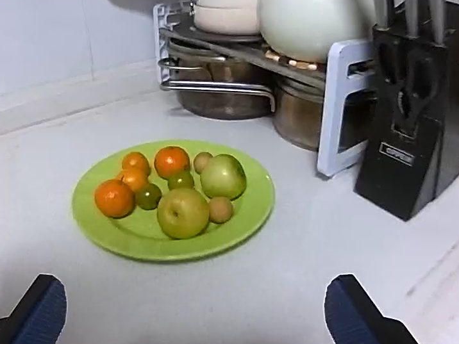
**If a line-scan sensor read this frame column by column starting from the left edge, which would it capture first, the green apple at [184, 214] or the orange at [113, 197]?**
the orange

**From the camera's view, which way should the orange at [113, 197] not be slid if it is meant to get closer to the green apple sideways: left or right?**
left

